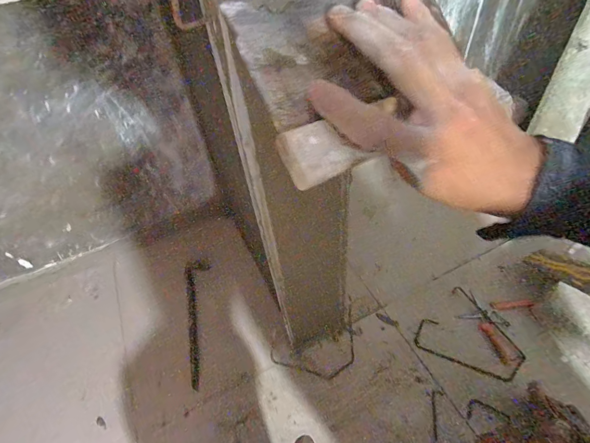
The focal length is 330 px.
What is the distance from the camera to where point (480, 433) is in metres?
0.616

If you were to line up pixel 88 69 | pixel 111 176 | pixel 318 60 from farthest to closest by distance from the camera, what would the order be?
pixel 111 176, pixel 88 69, pixel 318 60

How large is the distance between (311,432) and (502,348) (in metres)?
0.442

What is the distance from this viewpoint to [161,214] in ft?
2.959

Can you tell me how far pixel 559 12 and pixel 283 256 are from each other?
36.75 inches

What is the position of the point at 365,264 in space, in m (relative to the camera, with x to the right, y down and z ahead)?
(0.185, 0.112, 0.868)

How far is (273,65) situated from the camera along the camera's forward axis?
0.645ft

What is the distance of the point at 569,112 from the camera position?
0.904m

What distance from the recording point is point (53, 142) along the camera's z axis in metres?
0.724

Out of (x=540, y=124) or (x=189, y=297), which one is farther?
(x=540, y=124)

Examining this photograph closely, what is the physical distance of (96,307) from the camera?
36.68 inches

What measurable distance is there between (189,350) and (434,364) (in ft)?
1.808

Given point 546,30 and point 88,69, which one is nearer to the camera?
point 88,69

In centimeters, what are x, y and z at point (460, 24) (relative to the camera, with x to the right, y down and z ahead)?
(48.3, -57.6, 97.6)

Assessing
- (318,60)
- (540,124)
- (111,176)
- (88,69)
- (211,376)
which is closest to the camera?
(318,60)

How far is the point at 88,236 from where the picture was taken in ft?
2.913

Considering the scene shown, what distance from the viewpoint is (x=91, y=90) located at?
0.686m

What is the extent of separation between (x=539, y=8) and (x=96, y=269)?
4.665ft

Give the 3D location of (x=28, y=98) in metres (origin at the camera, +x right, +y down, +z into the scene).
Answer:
(-0.519, -0.239, 0.650)

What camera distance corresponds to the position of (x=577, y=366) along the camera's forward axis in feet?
2.203

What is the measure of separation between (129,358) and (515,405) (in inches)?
32.20

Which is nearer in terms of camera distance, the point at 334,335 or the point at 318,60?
the point at 318,60

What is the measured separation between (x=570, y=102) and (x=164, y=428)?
1262 mm
